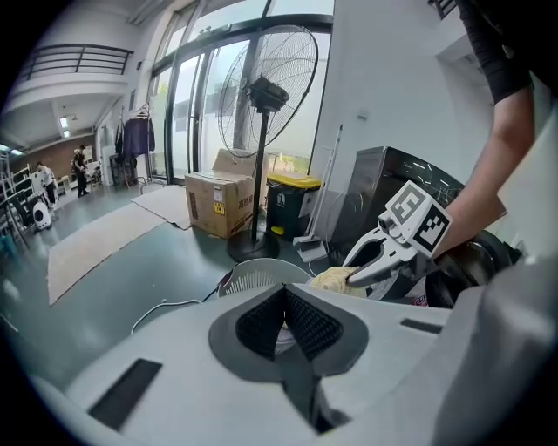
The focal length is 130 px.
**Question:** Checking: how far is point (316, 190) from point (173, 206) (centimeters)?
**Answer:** 165.7 cm

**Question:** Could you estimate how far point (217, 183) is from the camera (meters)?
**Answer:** 0.837 m

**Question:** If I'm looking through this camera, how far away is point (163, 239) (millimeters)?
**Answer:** 883 mm

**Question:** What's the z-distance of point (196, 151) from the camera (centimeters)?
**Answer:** 163.9 cm

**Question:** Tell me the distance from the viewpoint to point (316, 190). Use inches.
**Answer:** 40.6 in

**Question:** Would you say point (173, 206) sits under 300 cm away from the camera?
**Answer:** Yep

